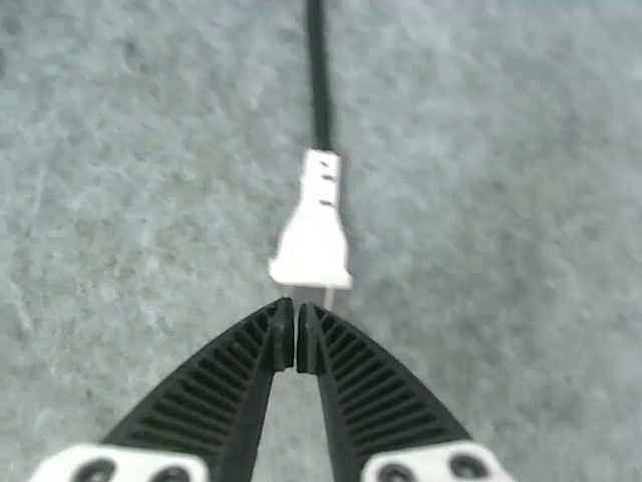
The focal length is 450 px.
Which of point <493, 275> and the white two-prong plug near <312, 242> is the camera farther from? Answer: Point <493, 275> is more distant.
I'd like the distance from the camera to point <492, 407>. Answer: That's 17.9 cm.
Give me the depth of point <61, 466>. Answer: 6.9 cm from the camera.
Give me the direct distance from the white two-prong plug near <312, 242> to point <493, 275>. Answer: 7.2 cm or so.
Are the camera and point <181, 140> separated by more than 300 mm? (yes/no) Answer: No.
